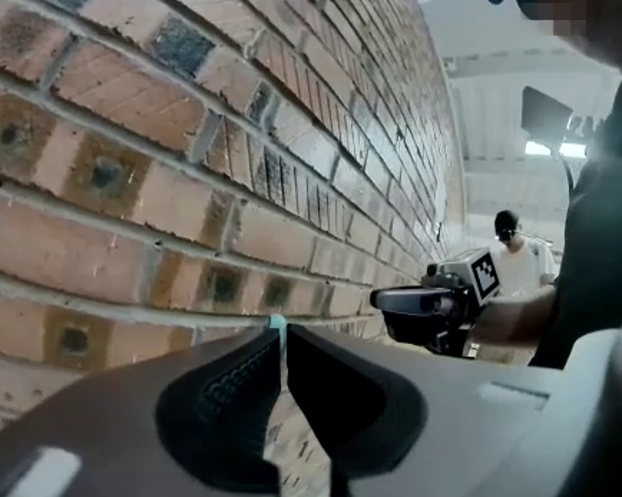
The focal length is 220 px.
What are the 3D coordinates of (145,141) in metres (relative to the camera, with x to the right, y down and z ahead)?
(-0.113, -0.072, 0.111)

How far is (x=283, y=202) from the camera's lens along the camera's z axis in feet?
0.72

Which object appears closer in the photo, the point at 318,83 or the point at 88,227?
the point at 88,227

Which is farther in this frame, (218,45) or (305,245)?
(305,245)

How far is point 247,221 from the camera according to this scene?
7.56 inches

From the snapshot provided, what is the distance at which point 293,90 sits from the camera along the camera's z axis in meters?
0.20

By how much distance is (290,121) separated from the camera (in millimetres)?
207

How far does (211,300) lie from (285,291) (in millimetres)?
93

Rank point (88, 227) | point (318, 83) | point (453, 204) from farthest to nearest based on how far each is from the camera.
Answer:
point (453, 204)
point (318, 83)
point (88, 227)

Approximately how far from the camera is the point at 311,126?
0.23 m

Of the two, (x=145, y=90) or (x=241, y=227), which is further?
(x=241, y=227)

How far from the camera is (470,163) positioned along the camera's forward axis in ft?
7.92

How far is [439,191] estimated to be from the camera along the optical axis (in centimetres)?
93.0

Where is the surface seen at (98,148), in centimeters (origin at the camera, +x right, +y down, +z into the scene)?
(-13.4, -6.0, 8.8)

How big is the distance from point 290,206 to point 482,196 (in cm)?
423.2

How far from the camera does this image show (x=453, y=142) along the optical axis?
1352 mm

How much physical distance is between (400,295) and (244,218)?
215mm

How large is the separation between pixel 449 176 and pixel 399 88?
100.4 cm

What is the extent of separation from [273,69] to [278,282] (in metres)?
0.23

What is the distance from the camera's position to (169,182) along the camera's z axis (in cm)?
13.2

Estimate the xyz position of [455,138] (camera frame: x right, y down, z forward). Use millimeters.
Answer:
(1171, -829, 1444)

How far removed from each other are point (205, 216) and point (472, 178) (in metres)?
3.69

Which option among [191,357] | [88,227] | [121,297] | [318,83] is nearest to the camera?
[191,357]
